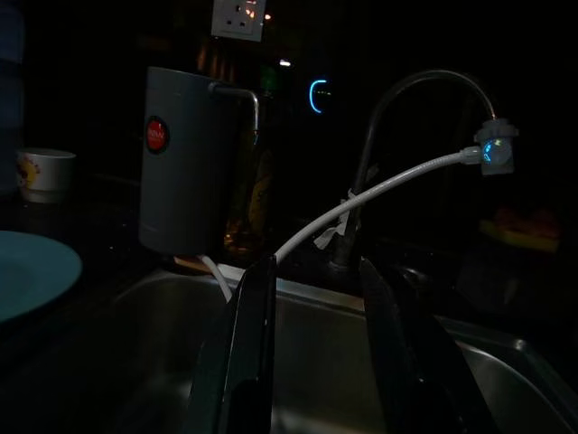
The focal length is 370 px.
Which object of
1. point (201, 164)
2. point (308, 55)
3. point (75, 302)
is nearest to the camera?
point (75, 302)

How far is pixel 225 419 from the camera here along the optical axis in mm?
61

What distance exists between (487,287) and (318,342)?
0.236 metres

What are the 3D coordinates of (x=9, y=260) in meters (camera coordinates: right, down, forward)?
(-0.291, 0.050, 0.376)

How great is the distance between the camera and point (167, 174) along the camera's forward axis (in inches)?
17.76

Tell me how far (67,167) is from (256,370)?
2.047 ft

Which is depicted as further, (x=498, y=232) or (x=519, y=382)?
(x=498, y=232)

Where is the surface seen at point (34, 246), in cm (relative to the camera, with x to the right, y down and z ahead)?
(-28.7, 3.7, 40.7)

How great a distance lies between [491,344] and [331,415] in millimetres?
223

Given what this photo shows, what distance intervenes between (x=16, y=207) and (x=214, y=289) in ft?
1.073

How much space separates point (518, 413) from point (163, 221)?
46.4cm

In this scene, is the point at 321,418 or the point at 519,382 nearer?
the point at 519,382

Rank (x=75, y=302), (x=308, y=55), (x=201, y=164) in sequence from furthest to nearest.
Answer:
(x=308, y=55) > (x=201, y=164) > (x=75, y=302)

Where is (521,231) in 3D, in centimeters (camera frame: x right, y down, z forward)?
(29.6, 2.3, 46.2)

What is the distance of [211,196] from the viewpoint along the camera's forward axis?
481 mm

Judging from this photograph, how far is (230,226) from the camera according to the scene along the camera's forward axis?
20.52 inches

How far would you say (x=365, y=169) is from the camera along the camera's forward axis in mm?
500

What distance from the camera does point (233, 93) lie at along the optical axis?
39.9 centimetres

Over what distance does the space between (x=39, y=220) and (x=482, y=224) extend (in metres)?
0.622

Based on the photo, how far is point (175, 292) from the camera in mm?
476

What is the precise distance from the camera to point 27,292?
340mm

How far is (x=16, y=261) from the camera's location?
0.376 meters
